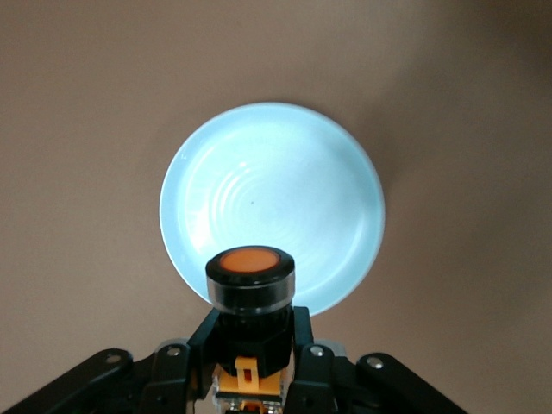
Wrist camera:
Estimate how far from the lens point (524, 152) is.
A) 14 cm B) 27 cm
B) 27 cm
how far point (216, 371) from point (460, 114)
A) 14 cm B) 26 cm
B) 26 cm
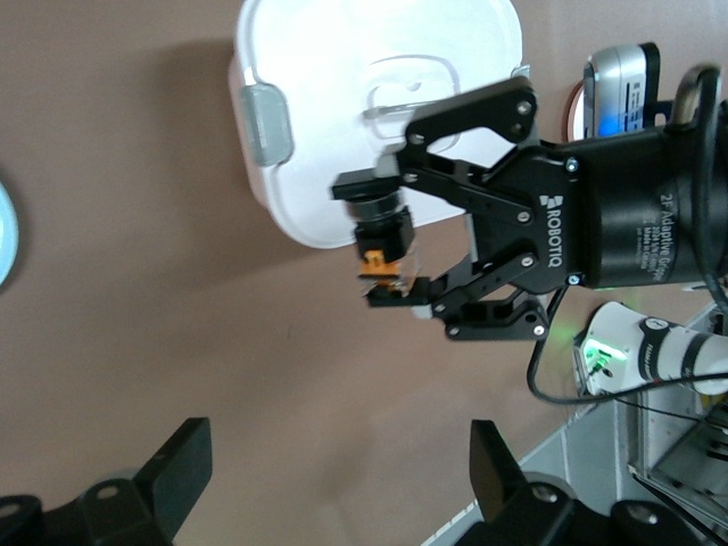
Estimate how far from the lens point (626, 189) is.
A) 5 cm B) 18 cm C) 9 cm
B) 18 cm
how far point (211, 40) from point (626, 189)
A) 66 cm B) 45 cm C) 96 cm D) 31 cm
B) 45 cm
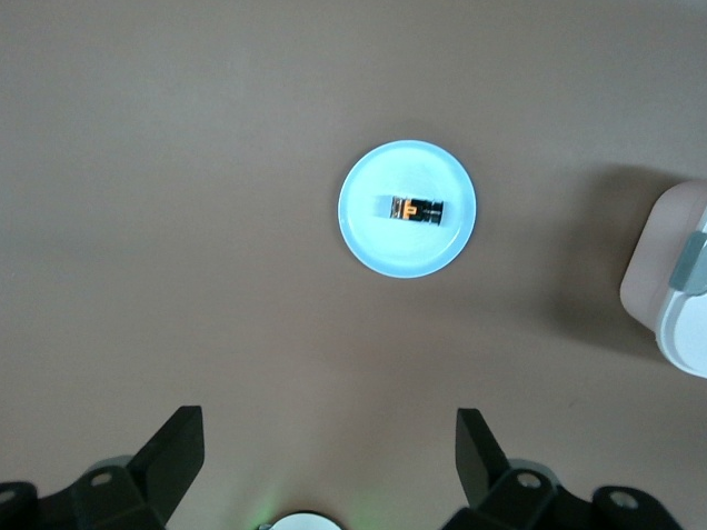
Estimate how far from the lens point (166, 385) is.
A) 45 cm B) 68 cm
B) 68 cm
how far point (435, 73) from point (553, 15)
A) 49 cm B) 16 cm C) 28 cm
B) 16 cm
